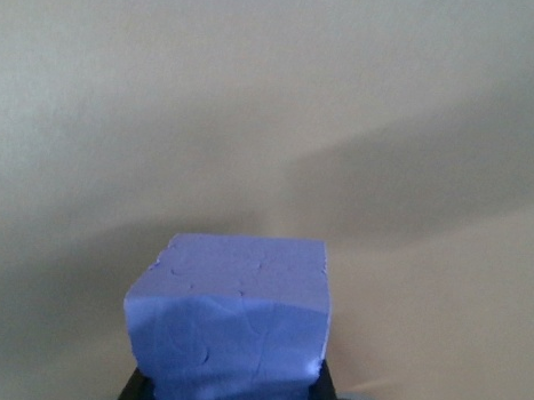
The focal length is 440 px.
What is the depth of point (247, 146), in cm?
25.9
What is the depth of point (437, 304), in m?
0.296
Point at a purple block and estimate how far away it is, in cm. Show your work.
Location: (229, 311)
Endpoints: (132, 347), (322, 359)
Span in the image = √((322 − 132)² + (359 − 347)²) = 190 px
Physical span ≈ 5.4 cm
Depth = focal length × physical span / span in the image = 440 × 5.4 / 190 = 12.5 cm
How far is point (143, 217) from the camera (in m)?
0.278
